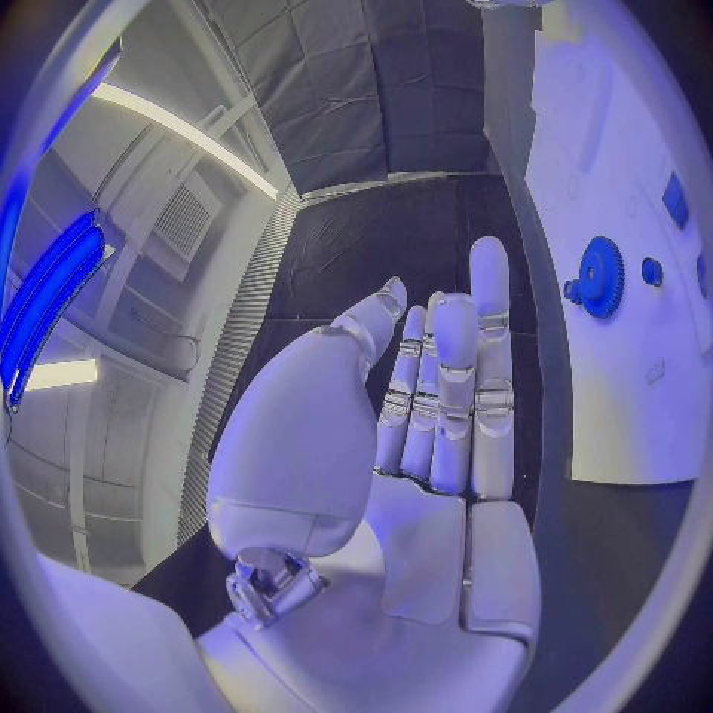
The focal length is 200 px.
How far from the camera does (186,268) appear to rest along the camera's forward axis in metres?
1.40

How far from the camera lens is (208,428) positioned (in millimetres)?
1028

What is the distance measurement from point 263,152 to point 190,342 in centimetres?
221.0

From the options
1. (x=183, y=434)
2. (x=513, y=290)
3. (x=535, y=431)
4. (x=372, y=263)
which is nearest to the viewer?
(x=535, y=431)

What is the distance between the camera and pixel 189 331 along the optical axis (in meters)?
1.38

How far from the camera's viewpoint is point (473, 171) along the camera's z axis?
88.7 cm

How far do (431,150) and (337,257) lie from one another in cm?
74.9

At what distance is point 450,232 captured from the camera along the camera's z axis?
0.82m

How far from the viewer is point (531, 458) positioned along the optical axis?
48.4 cm

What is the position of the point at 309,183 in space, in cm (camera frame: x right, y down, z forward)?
(-36.4, -99.0, 120.2)

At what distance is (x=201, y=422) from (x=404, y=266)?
1451 millimetres

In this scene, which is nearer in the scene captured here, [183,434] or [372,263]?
[372,263]

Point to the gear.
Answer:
[600,277]

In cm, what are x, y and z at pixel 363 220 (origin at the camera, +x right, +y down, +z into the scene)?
(1.2, -62.4, 104.6)

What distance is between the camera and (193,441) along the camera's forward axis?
105.6 centimetres

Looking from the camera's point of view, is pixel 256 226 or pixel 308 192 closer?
pixel 308 192

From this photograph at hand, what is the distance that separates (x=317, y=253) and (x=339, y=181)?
479 millimetres

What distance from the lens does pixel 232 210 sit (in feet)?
5.80
